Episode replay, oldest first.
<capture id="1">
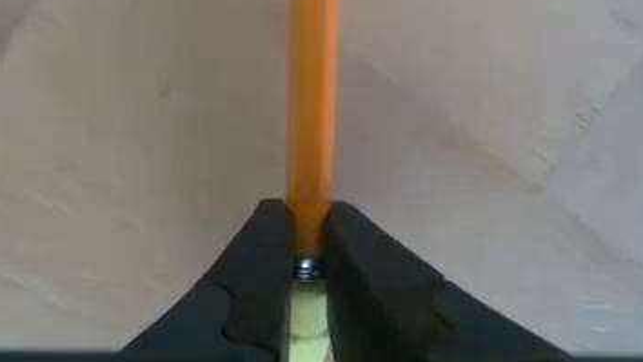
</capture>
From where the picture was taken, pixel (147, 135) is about 10.7 centimeters away.
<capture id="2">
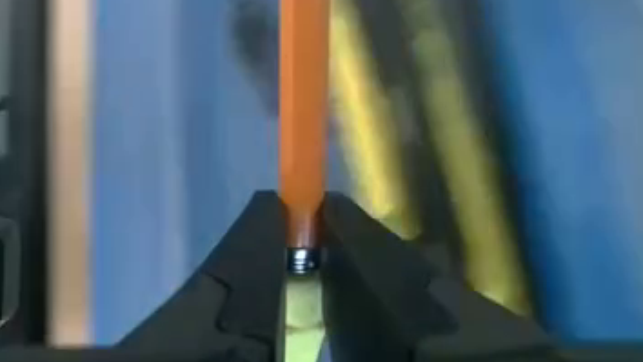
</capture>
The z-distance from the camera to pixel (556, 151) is 16.8 centimeters.
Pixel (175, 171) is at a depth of 22.7 centimeters.
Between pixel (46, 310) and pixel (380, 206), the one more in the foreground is pixel (380, 206).
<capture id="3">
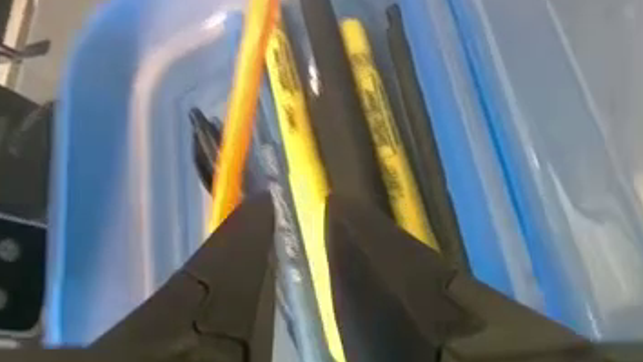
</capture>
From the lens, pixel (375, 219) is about 9.1 centimeters away.
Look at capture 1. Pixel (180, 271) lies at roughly 11.8 centimeters from the camera.
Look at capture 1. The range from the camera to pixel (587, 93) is 11.8 centimeters.
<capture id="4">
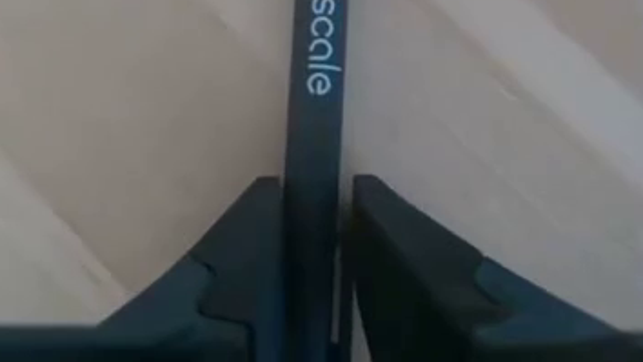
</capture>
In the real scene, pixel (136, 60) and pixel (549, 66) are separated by 6.2 centimeters, point to point.
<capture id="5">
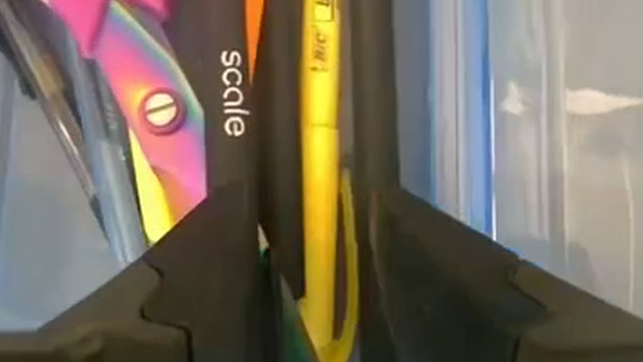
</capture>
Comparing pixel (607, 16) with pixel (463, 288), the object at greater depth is pixel (607, 16).
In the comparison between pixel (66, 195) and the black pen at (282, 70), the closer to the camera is the black pen at (282, 70).
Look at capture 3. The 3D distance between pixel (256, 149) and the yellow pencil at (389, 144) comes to 5.1 centimeters.
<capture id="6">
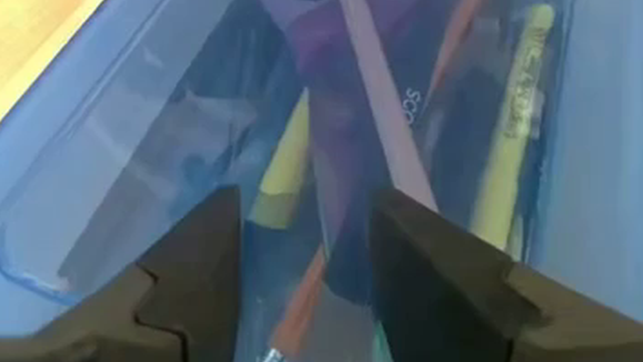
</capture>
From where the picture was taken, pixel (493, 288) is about 7.2 centimeters away.
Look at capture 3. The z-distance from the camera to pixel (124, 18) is 22.0 centimeters.
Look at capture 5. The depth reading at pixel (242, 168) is 11.6 centimeters.
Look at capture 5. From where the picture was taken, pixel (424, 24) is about 14.5 centimeters away.
